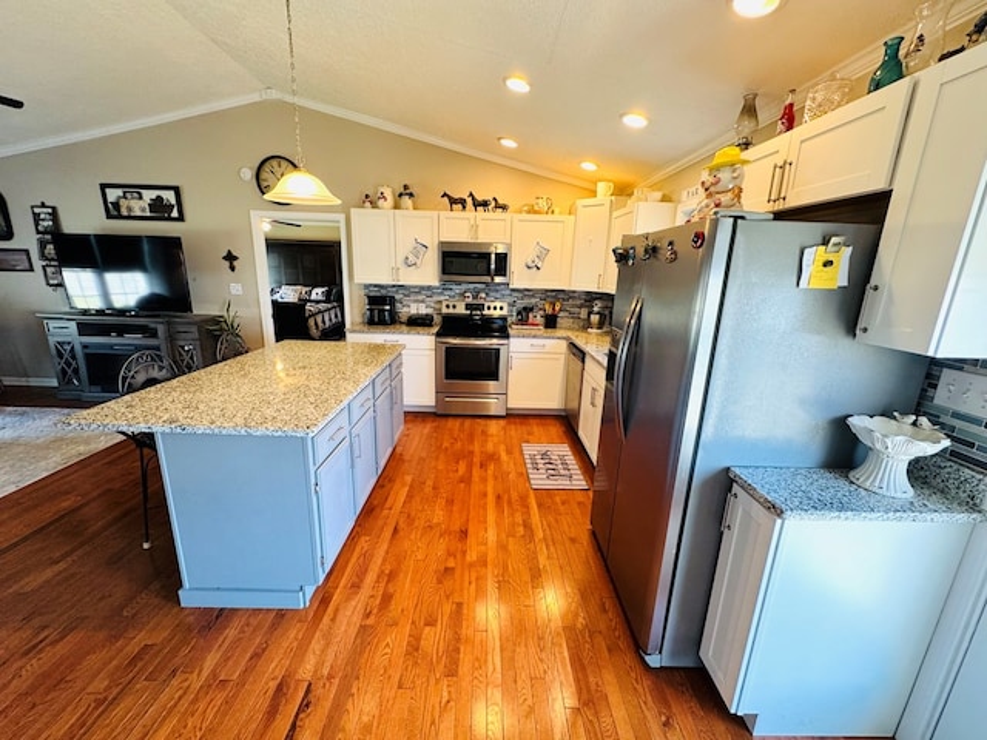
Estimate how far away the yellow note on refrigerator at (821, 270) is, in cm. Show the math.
Endpoints: (800, 267), (850, 267)
True size ≈ 15.4 cm
Size in pixels = 850 − 800 = 50 px
Focal length ≈ 410 px
Depth = focal length × true size / size in pixels = 410 × 15.4 / 50 = 126.3 cm
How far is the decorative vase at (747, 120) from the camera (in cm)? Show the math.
Endpoints: (746, 93), (746, 149)
True size ≈ 27.2 cm
Size in pixels = 149 − 93 = 56 px
Depth = focal length × true size / size in pixels = 410 × 27.2 / 56 = 199.1 cm
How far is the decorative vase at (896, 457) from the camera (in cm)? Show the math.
Endpoints: (858, 441), (950, 441)
True size ≈ 28.8 cm
Size in pixels = 950 − 858 = 92 px
Depth = focal length × true size / size in pixels = 410 × 28.8 / 92 = 128.3 cm
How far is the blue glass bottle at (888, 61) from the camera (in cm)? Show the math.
Endpoints: (897, 35), (875, 91)
True size ≈ 18.6 cm
Size in pixels = √((897 − 875)² + (91 − 35)²) = 60 px
Depth = focal length × true size / size in pixels = 410 × 18.6 / 60 = 127.1 cm
